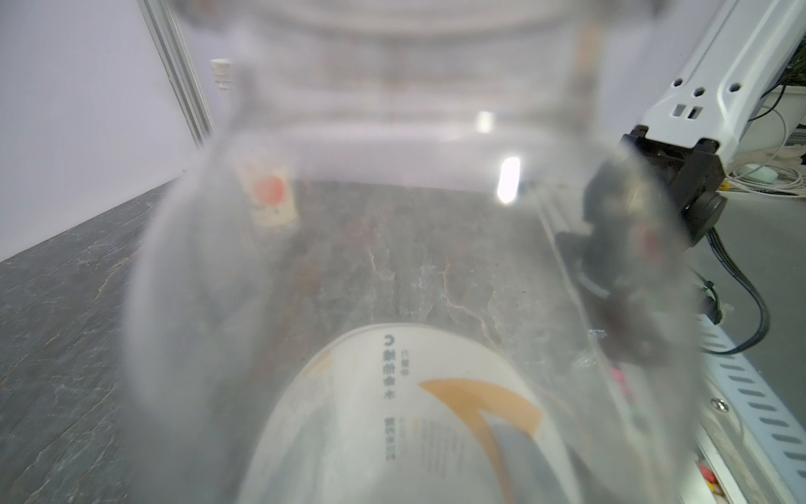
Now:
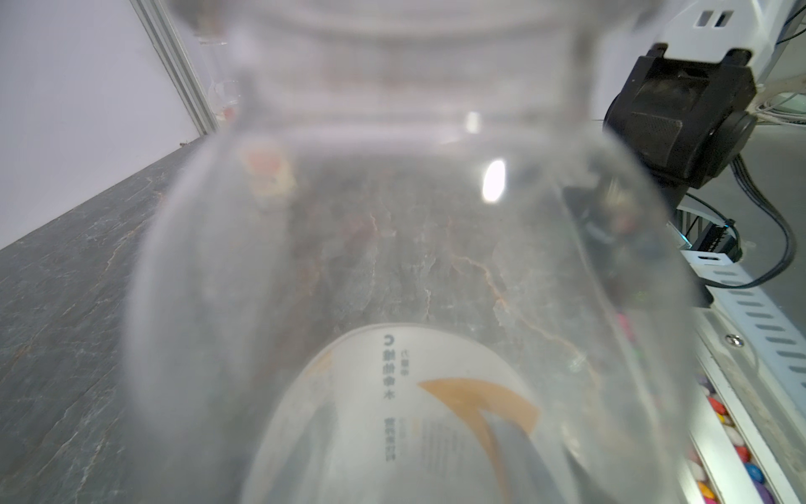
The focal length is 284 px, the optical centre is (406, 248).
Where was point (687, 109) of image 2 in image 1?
[666, 183]
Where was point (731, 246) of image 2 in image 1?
[711, 307]
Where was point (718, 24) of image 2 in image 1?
[690, 116]
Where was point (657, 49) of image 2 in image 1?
[639, 130]
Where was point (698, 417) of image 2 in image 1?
[689, 485]
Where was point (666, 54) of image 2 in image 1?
[647, 135]
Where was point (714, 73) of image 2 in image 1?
[688, 156]
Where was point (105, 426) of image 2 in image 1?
[79, 474]
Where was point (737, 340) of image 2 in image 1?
[722, 405]
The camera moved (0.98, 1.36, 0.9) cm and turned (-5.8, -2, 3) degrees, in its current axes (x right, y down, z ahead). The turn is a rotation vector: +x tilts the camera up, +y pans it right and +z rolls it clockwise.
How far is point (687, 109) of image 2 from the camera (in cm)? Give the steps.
Match in image 1: (666, 183)
Lens distortion: small, but non-square pixels can throw off triangulation
Estimated depth ≈ 18.4 cm
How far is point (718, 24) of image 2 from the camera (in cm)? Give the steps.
Match in image 1: (690, 116)
Lens distortion: small, but non-square pixels can throw off triangulation
Estimated depth ≈ 17.6 cm
